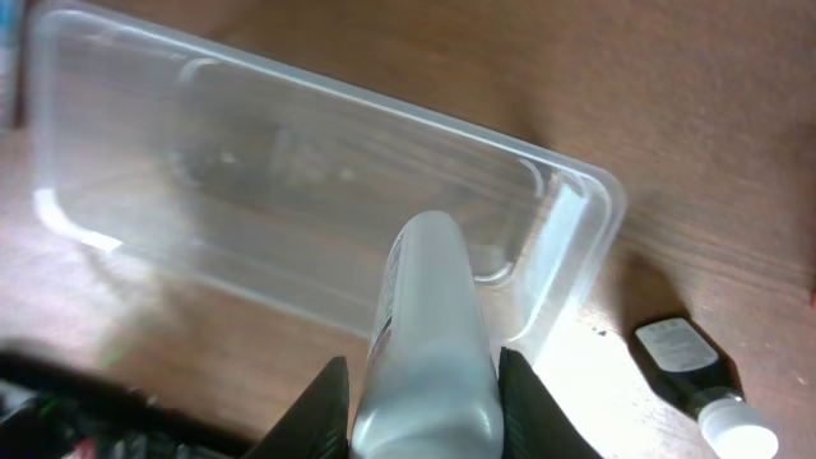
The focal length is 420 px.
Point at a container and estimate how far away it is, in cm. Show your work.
Location: (231, 166)
Edges: (30, 103), (589, 286)
Size in pixels = √((589 − 30)² + (286 − 103)²) = 588 px
True size ≈ 47.7 cm
Distance from the camera = focal length × true size ÷ size in pixels = 420 × 47.7 ÷ 588 = 34.1 cm
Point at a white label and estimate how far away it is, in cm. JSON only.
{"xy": [681, 352], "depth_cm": 27.7}
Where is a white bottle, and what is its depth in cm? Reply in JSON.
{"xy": [429, 409], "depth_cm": 7.5}
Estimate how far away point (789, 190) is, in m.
0.279
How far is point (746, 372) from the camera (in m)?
0.324
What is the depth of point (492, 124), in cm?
29.3
